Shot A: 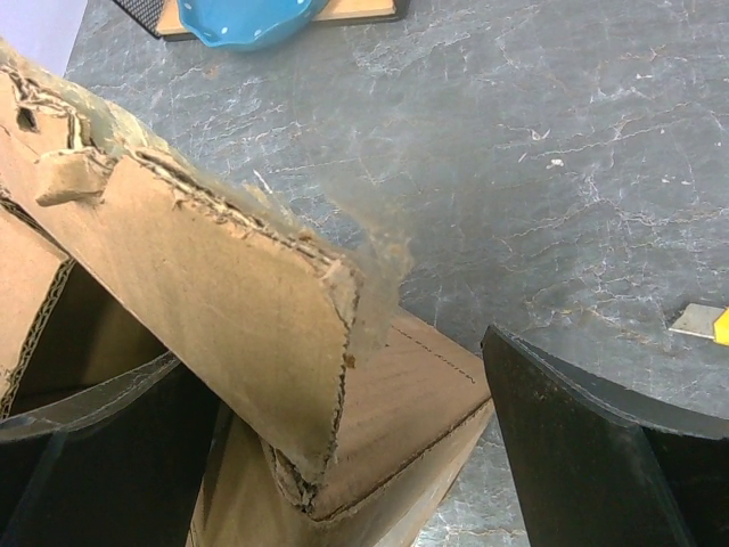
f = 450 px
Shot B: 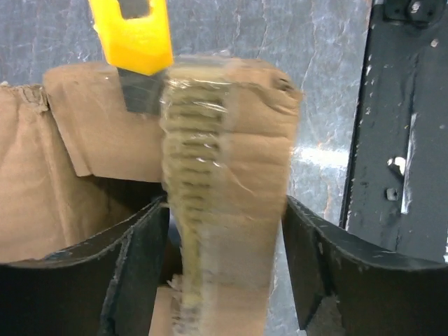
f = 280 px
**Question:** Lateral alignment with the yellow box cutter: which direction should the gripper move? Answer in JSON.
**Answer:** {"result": "left"}

